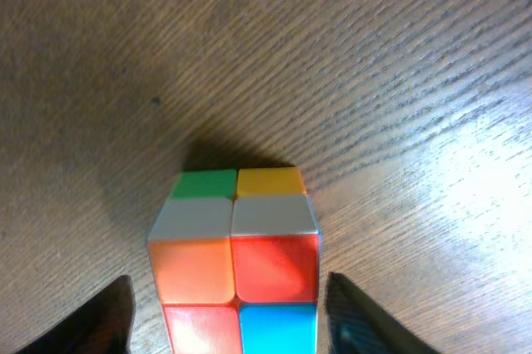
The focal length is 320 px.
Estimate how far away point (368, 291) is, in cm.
15.4
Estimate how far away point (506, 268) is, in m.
0.142
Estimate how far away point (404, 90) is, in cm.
11.7
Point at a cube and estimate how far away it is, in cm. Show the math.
Location: (278, 325)
Edge pixels: (242, 329), (315, 328)
Apparent size = sqrt((315 - 242)^2 + (329 - 328)^2) = 73 px
Physical size: about 2.3 cm
Distance from the camera = focal length * physical size / apparent size = 320 * 2.3 / 73 = 10.1 cm
